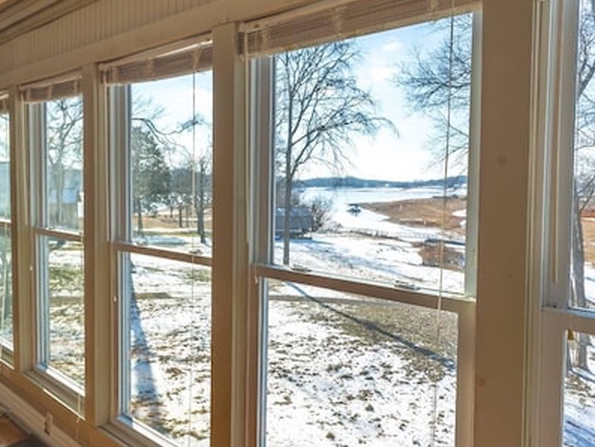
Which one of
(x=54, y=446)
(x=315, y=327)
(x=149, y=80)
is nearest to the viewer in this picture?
(x=315, y=327)

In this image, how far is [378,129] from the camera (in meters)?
1.37

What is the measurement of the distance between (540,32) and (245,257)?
1186mm

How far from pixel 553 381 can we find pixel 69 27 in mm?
2713

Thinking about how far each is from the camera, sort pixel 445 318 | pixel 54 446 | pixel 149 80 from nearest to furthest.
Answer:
pixel 445 318 → pixel 149 80 → pixel 54 446

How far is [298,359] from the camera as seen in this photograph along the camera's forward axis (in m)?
1.66

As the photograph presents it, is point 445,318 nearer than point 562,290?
No

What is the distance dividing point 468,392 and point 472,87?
0.79 metres

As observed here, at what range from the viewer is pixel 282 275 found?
1629 mm

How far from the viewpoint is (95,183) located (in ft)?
7.76

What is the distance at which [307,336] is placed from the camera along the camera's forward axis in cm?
163

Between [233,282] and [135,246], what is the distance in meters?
0.78

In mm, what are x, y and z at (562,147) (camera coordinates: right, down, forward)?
(613, -175, 1004)

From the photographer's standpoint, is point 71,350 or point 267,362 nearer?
point 267,362

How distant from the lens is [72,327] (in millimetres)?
2823

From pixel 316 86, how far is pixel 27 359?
106 inches

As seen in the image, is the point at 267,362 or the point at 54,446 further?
the point at 54,446

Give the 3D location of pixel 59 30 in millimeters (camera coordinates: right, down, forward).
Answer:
(-1276, -1047, 2592)

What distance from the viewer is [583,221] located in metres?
1.00

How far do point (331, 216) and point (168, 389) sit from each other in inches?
51.2

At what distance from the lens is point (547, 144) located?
1.01 metres

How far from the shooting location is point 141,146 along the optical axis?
2.31 meters

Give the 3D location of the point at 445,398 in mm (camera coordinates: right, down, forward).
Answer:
(414, 482, 1261)
